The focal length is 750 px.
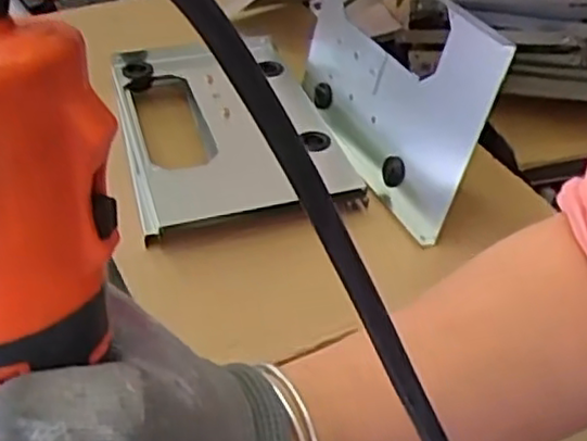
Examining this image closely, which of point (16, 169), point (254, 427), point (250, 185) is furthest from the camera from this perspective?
point (250, 185)

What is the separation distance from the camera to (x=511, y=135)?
65.4 cm

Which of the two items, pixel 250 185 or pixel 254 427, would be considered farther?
pixel 250 185

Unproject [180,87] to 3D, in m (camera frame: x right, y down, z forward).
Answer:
(-0.098, -0.115, 0.657)

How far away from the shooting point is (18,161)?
0.488 ft

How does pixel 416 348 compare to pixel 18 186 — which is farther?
pixel 416 348

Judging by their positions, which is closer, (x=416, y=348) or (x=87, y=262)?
(x=87, y=262)

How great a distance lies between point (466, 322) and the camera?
0.30 metres

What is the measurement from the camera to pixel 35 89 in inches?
5.67

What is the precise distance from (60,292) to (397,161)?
1.351 ft

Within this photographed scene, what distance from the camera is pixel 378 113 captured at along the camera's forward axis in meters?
0.57

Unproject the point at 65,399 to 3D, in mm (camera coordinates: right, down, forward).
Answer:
(-50, 39, 165)

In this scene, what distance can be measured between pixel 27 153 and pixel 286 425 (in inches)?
5.37

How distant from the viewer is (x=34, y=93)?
144 millimetres

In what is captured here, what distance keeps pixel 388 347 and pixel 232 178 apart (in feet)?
1.22

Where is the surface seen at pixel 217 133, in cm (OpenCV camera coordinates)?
(-5.9, -6.8, 58.8)

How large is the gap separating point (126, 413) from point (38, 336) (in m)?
0.03

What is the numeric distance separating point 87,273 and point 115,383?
0.090 ft

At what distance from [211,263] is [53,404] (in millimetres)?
338

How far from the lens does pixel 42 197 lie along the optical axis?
0.509 ft

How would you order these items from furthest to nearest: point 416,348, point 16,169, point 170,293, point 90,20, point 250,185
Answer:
1. point 90,20
2. point 250,185
3. point 170,293
4. point 416,348
5. point 16,169

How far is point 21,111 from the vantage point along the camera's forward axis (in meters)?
0.14

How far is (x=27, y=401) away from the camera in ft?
0.53
